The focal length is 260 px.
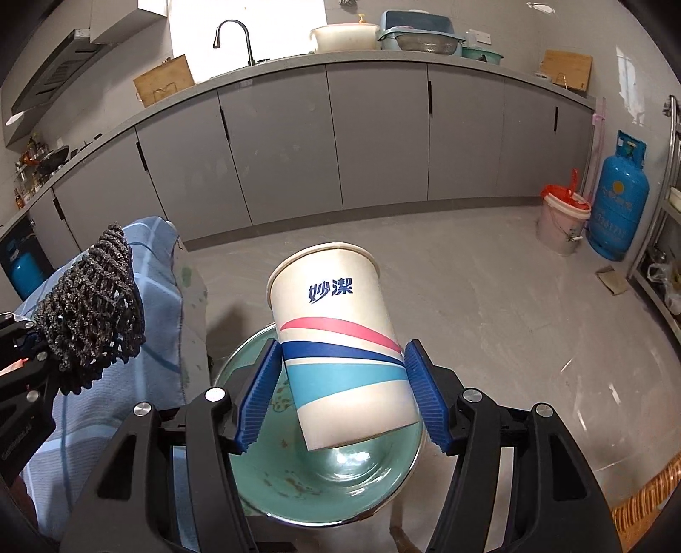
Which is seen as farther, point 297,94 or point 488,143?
point 488,143

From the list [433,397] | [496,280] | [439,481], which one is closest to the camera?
[433,397]

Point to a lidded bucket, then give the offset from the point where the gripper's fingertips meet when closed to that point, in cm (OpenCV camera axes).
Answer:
(562, 217), offset (93.1, -30.0, 67.1)

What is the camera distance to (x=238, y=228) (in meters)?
1.16

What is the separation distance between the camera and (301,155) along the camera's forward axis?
0.97m

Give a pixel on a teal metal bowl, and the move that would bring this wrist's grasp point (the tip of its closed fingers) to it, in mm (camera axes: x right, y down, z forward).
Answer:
[341, 489], offset (-2, 182, 81)

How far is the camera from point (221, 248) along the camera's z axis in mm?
1203

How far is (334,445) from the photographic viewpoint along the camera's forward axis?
0.283ft

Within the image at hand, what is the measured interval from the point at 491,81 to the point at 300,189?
3.329 ft

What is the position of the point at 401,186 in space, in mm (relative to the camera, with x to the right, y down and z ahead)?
(267, -417, 1114)

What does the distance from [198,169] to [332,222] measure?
66.2cm

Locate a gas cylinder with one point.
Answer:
(617, 200)

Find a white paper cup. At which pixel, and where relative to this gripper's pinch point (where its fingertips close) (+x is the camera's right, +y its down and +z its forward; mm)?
[341, 340], offset (-1, -12, -26)

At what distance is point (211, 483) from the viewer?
0.131ft

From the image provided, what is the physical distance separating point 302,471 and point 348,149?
3.442ft

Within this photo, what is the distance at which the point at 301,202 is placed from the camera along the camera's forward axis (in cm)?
111.6

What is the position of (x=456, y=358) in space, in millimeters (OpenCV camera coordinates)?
(319, 218, 658)

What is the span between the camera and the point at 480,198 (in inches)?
46.39

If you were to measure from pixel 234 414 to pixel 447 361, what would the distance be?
0.69 m

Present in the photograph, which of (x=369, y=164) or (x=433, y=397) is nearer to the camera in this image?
(x=433, y=397)

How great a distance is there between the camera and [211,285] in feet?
3.30
